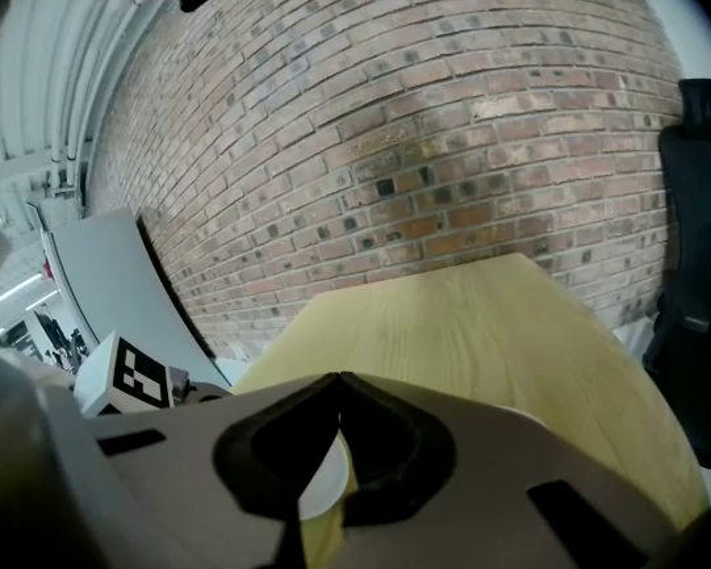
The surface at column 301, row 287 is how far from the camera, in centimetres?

roughly 67.7 cm

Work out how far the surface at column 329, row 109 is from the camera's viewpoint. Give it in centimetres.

roughly 39.6 cm

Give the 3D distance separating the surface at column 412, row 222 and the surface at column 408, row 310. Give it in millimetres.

roughly 235 mm

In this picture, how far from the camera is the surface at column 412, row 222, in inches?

roughly 19.2 in

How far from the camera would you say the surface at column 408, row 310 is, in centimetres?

roughly 39.4 cm

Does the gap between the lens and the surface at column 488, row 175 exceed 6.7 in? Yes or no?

yes

